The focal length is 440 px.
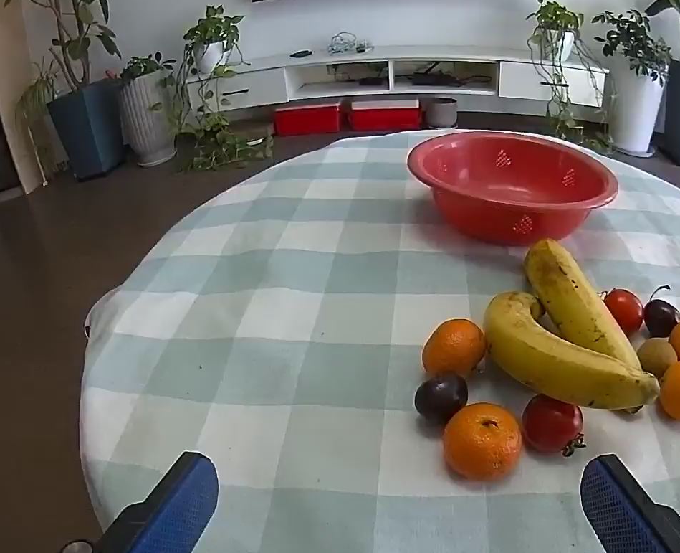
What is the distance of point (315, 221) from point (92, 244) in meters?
1.78

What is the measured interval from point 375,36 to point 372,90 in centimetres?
38.7

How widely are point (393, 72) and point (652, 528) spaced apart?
7.887 ft

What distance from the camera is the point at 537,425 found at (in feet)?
0.72

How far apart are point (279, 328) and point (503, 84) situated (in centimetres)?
213.8

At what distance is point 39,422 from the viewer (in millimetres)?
1036

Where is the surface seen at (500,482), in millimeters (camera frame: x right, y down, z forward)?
(86, 112, 211)

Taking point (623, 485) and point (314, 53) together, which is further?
point (314, 53)

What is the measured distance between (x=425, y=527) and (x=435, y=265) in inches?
9.36

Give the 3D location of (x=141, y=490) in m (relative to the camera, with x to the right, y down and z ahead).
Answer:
(-0.125, 0.124, 0.227)

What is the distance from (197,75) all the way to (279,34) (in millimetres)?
524

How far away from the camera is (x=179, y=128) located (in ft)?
8.05

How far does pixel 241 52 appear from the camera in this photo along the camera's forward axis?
7.956 ft

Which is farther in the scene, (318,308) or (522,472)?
(318,308)

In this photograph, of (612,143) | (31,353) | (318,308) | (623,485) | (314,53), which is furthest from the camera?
(314,53)

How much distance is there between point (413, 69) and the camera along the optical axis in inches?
91.25

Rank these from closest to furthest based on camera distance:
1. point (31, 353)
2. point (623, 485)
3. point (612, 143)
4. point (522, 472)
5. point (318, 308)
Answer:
point (623, 485)
point (522, 472)
point (318, 308)
point (31, 353)
point (612, 143)

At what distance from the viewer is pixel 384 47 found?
7.423 ft

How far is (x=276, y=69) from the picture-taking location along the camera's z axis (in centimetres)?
217.8

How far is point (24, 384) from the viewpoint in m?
1.17

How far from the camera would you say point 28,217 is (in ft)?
7.89

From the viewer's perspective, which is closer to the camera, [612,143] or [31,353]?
[31,353]

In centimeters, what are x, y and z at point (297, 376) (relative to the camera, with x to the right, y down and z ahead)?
(-2.9, 6.7, 29.4)
